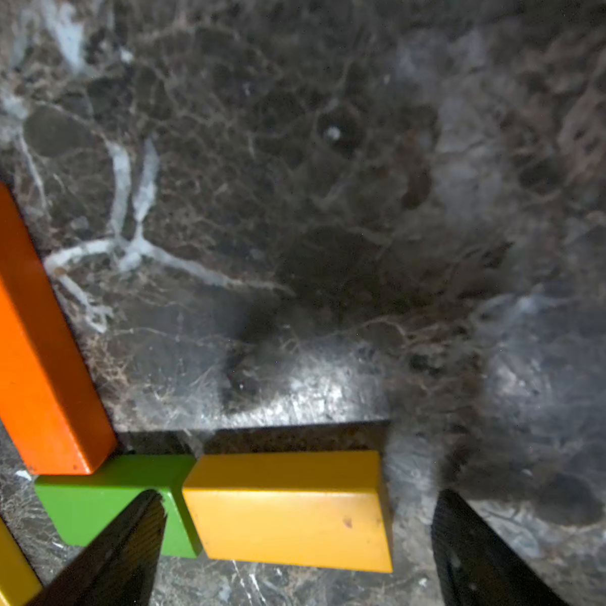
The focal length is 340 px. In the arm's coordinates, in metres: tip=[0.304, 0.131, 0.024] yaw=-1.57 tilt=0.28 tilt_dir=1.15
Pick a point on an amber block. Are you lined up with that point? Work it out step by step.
Amber block: pixel (287, 508)
Spot straight below the gripper: (296, 502)
Offset right in the image: about -0.002 m
Offset up in the image: about -0.002 m
Image right, in the arm's axes = (cos(yaw), sin(yaw)) = (cos(-1.57), sin(-1.57)) = (0.001, -1.000)
Image up, in the arm's axes = (-sin(yaw), cos(yaw)) = (1.000, 0.001)
Move = offset right * image right + offset up * image up = -0.002 * (0.001, -1.000) + (-0.002) * (1.000, 0.001) = (-0.002, 0.002) m
Target = tip + move = (0.304, 0.131) + (-0.002, 0.002) = (0.302, 0.133) m
Distance to move = sqrt((-0.002)^2 + 0.002^2) = 0.003 m
Lined up (within 0.02 m)? 0.003 < 0.02, so yes
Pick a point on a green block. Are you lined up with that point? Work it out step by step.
Green block: pixel (88, 498)
Spot straight below the gripper: (296, 502)
Offset right in the image: about -0.073 m
Offset up in the image: about -0.018 m
Image right, in the arm's axes = (cos(yaw), sin(yaw)) = (cos(-1.57), sin(-1.57)) = (0.001, -1.000)
Image up, in the arm's axes = (-sin(yaw), cos(yaw)) = (1.000, 0.001)
Move = offset right * image right + offset up * image up = -0.073 * (0.001, -1.000) + (-0.018) * (1.000, 0.001) = (-0.018, 0.073) m
Target = tip + move = (0.304, 0.131) + (-0.018, 0.073) = (0.286, 0.204) m
Distance to move = sqrt((-0.018)^2 + 0.073^2) = 0.075 m
Lined up (within 0.02 m)? 0.075 >= 0.02, so no
